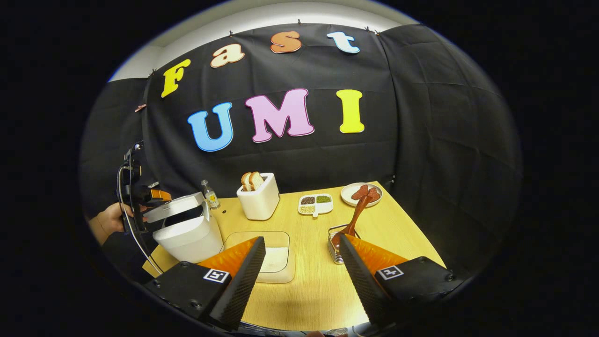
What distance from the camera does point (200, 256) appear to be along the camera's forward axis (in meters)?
0.356

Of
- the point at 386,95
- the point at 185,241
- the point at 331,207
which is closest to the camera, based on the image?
the point at 185,241

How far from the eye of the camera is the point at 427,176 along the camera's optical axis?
0.663 m

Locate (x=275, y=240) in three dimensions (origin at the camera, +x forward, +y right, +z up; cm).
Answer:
(43.5, -7.8, -24.7)

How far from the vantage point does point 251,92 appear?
0.716m

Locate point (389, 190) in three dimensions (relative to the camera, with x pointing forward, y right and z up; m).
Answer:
(0.998, 0.681, -0.158)

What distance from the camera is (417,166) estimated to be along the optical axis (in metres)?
0.732

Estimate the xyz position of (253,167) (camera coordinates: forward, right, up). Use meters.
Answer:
(0.891, -0.285, 0.032)

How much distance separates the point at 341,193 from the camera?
707mm

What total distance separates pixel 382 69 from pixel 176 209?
4.924ft

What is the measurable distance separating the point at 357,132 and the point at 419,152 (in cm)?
43.0

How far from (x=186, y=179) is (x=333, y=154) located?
101.1 centimetres

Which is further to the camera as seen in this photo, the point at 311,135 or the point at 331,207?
the point at 311,135

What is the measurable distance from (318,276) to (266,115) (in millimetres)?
858

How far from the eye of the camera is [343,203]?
0.659 m

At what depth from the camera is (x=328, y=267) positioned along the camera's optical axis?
0.349 m

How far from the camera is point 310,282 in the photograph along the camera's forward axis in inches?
12.10

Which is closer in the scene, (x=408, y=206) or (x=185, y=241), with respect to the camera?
(x=185, y=241)

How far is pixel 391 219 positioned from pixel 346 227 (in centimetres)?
23.9

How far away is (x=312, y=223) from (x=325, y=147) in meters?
0.505

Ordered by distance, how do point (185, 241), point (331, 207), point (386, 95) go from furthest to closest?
point (386, 95) > point (331, 207) > point (185, 241)

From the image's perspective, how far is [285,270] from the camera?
0.286m
